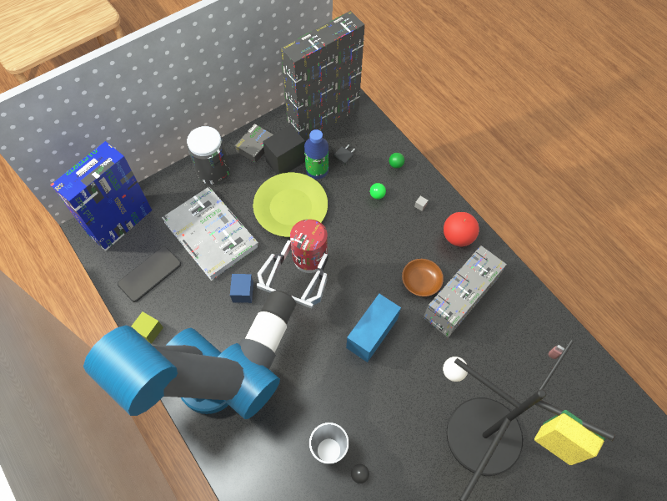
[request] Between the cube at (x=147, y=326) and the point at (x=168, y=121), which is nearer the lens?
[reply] The cube at (x=147, y=326).
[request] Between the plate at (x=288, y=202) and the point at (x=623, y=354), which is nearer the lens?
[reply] The plate at (x=288, y=202).
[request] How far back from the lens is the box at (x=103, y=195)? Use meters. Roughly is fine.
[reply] 1.3 meters.
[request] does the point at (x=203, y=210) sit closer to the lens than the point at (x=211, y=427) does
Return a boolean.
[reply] False
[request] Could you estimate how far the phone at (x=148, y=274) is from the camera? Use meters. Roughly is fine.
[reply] 1.4 meters.
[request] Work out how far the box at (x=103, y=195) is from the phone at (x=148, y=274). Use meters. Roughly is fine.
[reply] 0.2 meters.
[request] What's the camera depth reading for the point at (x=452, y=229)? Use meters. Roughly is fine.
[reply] 1.4 meters.
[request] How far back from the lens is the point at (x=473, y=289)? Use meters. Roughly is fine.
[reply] 1.3 meters.
